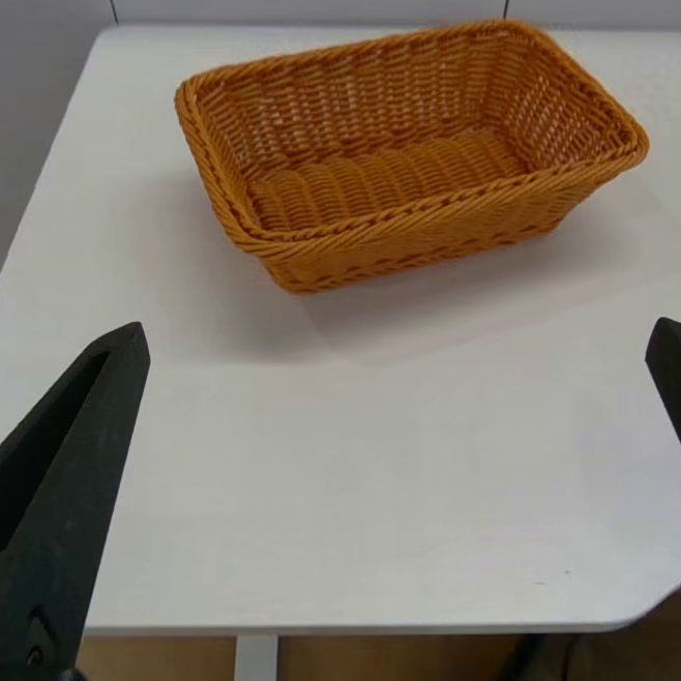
To fit around the orange basket, the fingers should spread eighteen centimetres.
